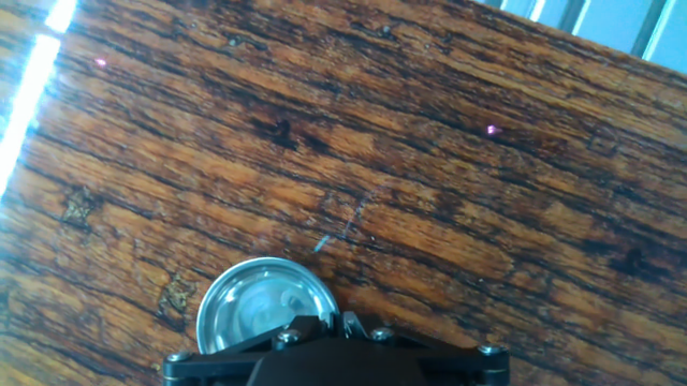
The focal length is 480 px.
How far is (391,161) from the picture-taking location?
0.27 m

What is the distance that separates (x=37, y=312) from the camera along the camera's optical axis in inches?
11.23

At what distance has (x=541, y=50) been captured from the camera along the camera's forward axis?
0.26 metres

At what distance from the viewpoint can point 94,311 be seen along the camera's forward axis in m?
0.28

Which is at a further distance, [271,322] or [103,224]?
[103,224]

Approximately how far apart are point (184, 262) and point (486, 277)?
16.9cm

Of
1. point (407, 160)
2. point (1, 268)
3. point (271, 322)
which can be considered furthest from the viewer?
point (1, 268)

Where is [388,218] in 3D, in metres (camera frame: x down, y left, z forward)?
(0.016, -0.023, 0.266)

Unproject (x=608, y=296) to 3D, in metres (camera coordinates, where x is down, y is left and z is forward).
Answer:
(0.057, -0.138, 0.257)

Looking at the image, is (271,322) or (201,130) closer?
(271,322)

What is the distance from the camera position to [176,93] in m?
0.27

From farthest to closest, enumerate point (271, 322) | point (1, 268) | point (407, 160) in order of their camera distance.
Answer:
1. point (1, 268)
2. point (407, 160)
3. point (271, 322)

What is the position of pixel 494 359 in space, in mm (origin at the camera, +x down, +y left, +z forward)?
(42, -37, 121)

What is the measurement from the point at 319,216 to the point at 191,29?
0.414 ft

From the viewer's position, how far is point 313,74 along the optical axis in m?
0.27

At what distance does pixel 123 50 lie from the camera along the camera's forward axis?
0.28 m

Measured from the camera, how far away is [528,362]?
0.859 feet

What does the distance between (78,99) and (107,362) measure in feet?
0.50

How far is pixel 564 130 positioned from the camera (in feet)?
0.84

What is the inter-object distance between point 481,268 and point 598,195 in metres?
0.07

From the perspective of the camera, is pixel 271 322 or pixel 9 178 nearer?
pixel 271 322

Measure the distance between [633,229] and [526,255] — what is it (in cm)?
5.6
